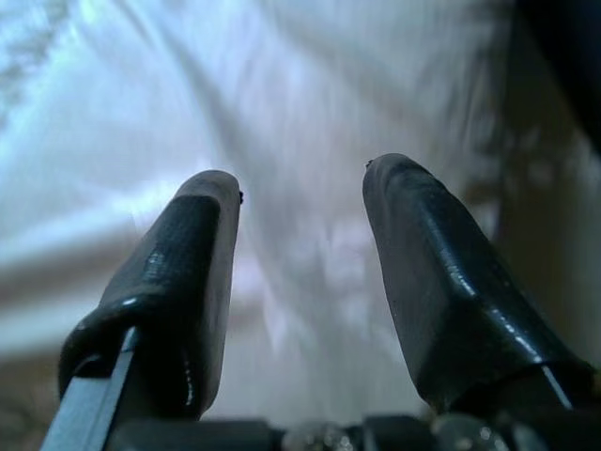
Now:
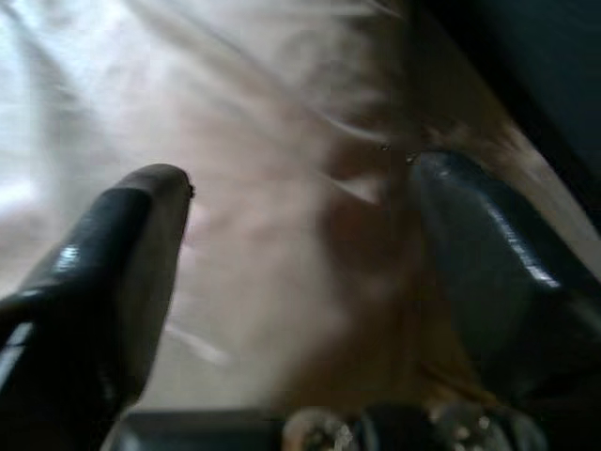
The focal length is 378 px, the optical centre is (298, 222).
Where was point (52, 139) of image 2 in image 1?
[210, 141]
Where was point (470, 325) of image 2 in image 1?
on the gripper
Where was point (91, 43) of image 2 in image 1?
[220, 41]
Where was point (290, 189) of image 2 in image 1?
hidden
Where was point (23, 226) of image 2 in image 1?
hidden
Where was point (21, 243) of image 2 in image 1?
hidden
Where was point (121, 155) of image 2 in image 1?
[281, 167]
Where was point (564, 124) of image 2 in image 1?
out of view
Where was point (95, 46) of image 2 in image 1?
[224, 45]
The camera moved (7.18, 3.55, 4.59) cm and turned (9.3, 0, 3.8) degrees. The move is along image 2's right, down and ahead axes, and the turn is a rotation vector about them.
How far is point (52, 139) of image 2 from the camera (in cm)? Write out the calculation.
Same point in image 1: (210, 141)
Lens distortion: small
Without the rotation = (210, 141) rotated by (-9.3, 0, -3.8) degrees = (209, 209)
Disparity in x = 209 - 52 = 157 px
Pixels from centre = 209 - 298 = -89 px
Depth = (focal length * move right - pixels from centre * move ahead) / disparity = (378 * 7.18 - (-89) * 4.59) / 157 = (2714.04 - (-408.51)) / 157 = 3122.55 / 157 = 19.9 cm
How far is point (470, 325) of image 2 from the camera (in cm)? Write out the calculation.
Same point in image 1: it moves with the camera, so can't triangulate
Depth ≈ 7.1 cm
